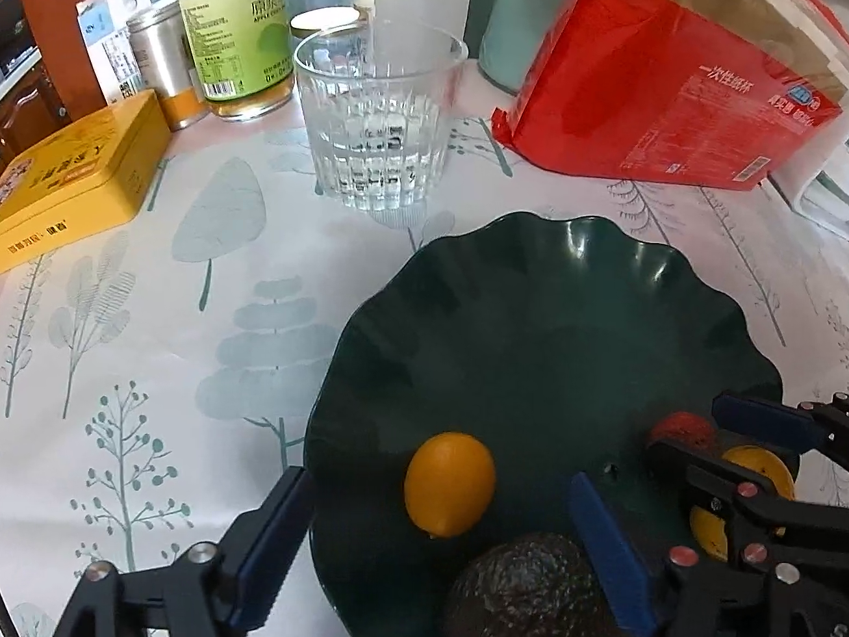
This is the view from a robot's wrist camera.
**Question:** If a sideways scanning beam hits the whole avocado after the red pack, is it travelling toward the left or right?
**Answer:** left

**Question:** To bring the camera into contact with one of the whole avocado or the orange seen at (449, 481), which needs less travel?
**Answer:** the whole avocado

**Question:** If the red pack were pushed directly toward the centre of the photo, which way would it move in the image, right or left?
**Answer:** left

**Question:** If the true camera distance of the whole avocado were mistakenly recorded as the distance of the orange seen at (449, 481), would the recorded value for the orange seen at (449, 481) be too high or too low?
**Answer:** too low

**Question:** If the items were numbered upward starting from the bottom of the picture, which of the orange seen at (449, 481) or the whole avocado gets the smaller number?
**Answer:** the whole avocado

